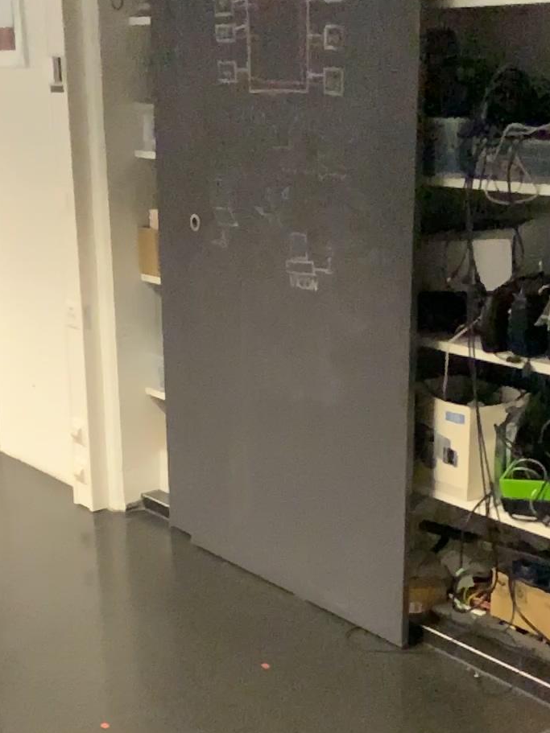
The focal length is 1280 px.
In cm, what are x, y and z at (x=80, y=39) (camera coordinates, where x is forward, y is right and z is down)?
(419, -62, -104)

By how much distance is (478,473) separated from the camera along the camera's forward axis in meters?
3.21

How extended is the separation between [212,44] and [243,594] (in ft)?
5.18

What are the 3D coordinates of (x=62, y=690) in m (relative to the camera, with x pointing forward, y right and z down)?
(3.17, -0.54, 0.82)

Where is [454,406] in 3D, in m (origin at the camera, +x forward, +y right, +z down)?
(3.33, 0.47, 0.11)

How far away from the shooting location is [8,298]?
4964 mm

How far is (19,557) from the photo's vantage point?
406 cm

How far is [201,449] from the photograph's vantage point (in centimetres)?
408

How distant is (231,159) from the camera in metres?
3.70

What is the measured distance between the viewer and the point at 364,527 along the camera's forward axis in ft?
11.3

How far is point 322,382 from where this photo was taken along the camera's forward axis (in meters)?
3.50

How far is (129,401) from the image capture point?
14.5 feet

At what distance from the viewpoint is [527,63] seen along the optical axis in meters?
3.40

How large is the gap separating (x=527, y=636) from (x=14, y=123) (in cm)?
266

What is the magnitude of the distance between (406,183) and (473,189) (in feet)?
0.56
